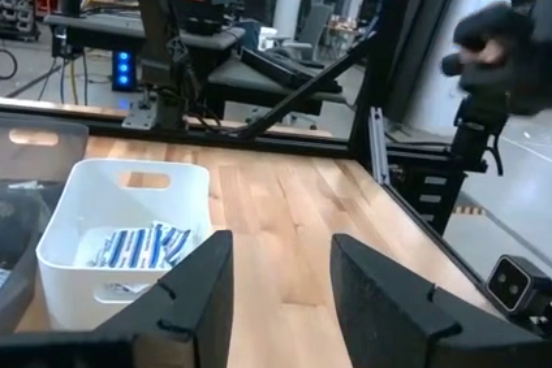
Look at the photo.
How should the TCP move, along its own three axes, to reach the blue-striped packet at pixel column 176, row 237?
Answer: 8.4 centimetres to the left, then 14.7 centimetres down, then 28.2 centimetres forward
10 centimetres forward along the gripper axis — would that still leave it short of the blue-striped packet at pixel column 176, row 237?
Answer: yep
